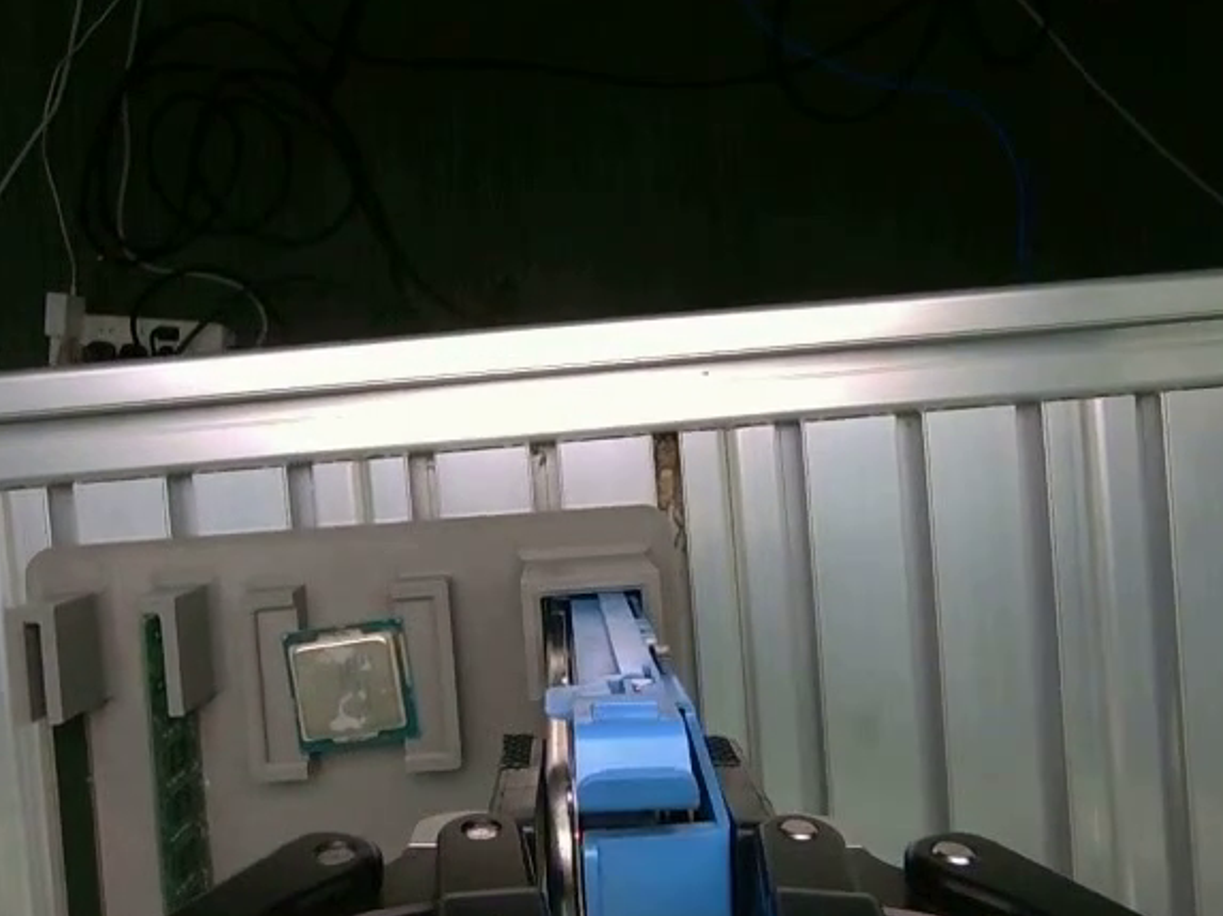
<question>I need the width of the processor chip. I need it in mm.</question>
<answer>37 millimetres</answer>
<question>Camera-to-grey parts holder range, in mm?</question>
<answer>269 millimetres</answer>
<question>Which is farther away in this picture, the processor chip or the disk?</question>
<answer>the processor chip</answer>
